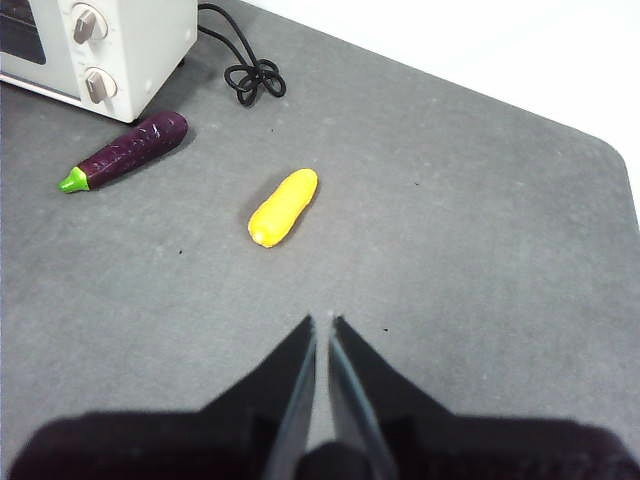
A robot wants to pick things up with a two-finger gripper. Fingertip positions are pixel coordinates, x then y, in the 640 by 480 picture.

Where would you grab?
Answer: [[263, 199], [306, 223]]

